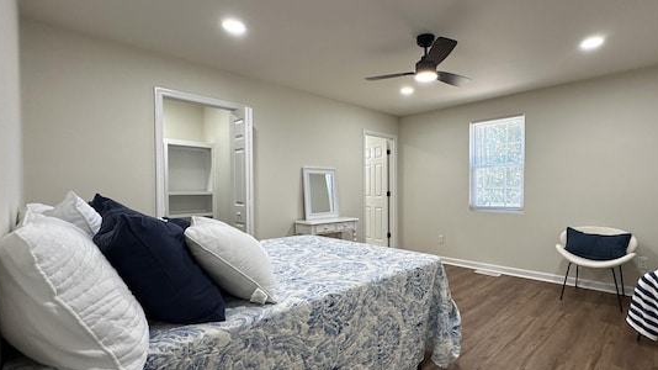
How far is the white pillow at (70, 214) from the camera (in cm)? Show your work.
Endpoints: (47, 209), (96, 234)
Physical span ≈ 23.0 cm
Apparent span = √((96 - 47)² + (234 - 209)²) = 55 px
Focal length ≈ 320 px
Depth = focal length × physical span / apparent span = 320 × 23.0 / 55 = 133.8 cm
